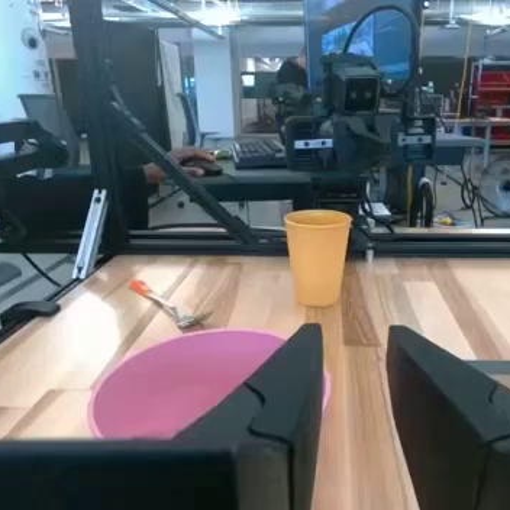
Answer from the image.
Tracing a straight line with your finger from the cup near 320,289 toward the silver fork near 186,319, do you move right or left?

left

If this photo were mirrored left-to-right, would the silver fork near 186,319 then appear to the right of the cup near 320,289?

yes

